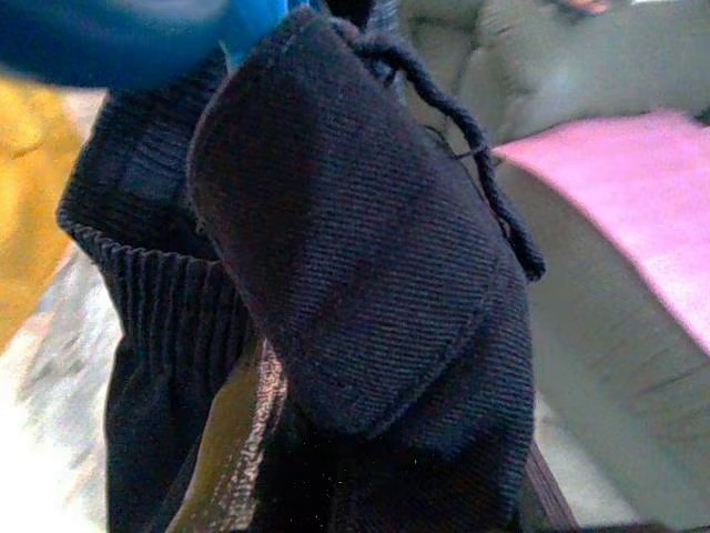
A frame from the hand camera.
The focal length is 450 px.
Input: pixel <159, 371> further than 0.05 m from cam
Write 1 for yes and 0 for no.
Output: 1
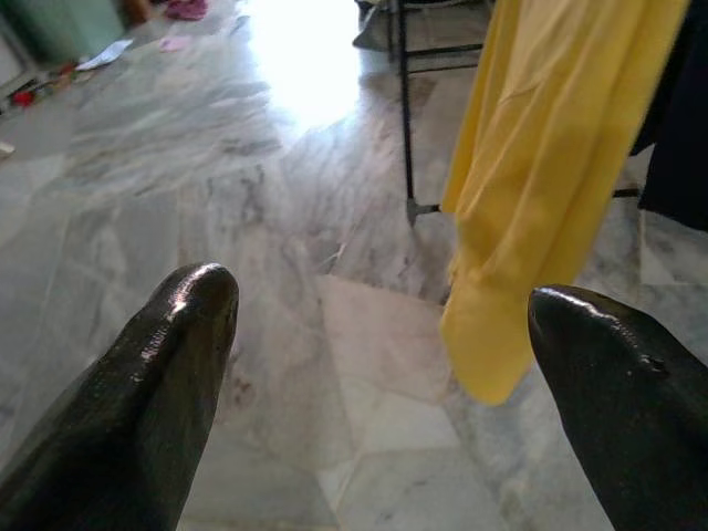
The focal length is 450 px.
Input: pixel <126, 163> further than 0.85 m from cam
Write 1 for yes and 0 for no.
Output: 1
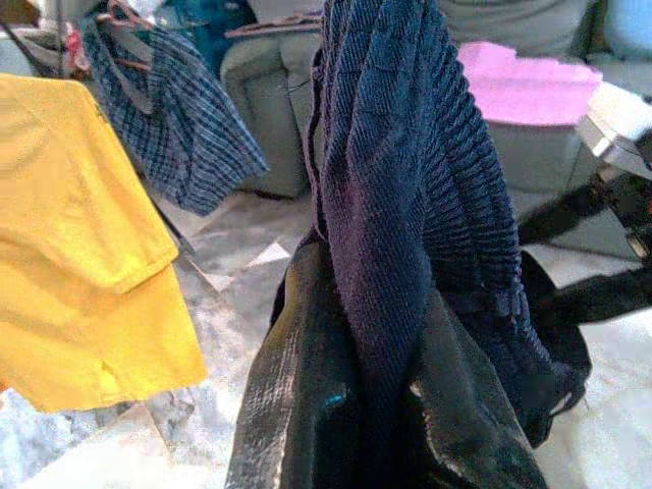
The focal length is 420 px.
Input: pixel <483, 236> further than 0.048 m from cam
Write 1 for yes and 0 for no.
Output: 1
